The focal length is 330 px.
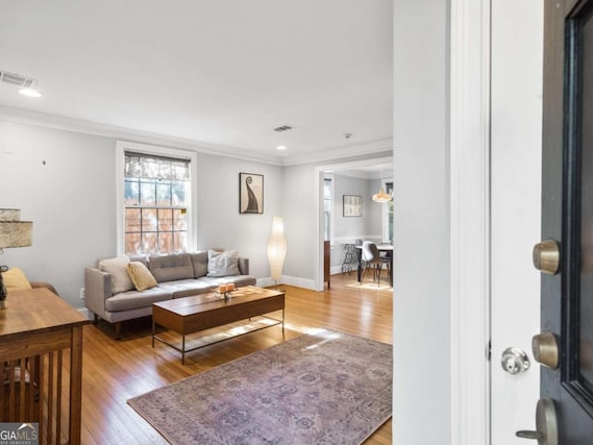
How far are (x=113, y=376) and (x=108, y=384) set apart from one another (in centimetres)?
12

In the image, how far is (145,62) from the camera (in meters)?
2.53

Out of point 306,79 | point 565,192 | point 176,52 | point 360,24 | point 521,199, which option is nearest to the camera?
point 565,192

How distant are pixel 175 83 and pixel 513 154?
2864mm

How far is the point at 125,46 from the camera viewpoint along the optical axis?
230 centimetres

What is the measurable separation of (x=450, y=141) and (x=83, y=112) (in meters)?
4.05

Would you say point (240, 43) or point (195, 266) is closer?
point (240, 43)

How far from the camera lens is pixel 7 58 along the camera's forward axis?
98.0 inches

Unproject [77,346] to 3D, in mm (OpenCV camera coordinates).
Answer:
(-1124, 638, 1732)

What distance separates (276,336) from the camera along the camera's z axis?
3642 mm

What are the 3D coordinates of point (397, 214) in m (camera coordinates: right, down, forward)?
(0.37, -0.03, 1.20)

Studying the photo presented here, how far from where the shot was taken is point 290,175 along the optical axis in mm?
6318

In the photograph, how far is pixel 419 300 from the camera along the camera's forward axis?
1140mm

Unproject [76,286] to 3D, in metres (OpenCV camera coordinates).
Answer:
(-2.65, 0.77, 4.07)

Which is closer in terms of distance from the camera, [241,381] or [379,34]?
[379,34]

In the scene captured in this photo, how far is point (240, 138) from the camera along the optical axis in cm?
486

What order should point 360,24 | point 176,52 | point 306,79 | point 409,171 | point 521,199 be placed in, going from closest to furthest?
1. point 521,199
2. point 409,171
3. point 360,24
4. point 176,52
5. point 306,79

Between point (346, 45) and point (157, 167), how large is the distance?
3.43 meters

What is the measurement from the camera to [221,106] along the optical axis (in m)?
3.52

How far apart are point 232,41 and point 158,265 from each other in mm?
3187

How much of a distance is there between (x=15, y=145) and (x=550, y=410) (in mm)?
4780

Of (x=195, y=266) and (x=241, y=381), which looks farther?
(x=195, y=266)

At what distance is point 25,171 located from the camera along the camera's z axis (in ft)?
12.2
